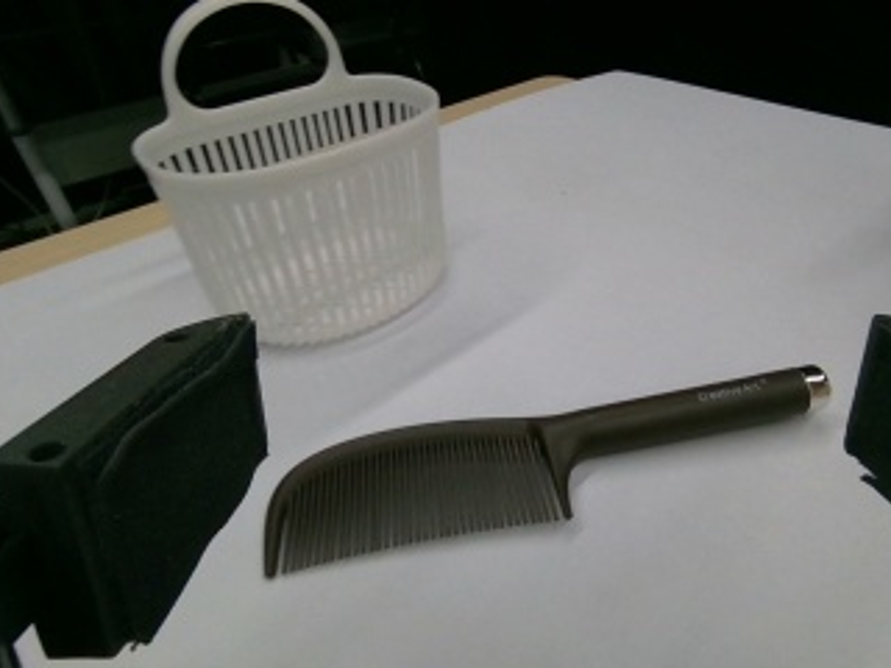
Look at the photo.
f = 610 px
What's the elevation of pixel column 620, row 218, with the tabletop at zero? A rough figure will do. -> 0 mm
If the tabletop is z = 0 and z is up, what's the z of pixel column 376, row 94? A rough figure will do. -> 87 mm
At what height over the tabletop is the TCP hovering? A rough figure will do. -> 114 mm
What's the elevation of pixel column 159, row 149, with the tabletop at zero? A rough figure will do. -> 86 mm
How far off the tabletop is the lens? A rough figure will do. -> 185 mm
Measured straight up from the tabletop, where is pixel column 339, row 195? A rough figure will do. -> 76 mm
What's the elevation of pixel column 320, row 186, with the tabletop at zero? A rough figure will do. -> 83 mm
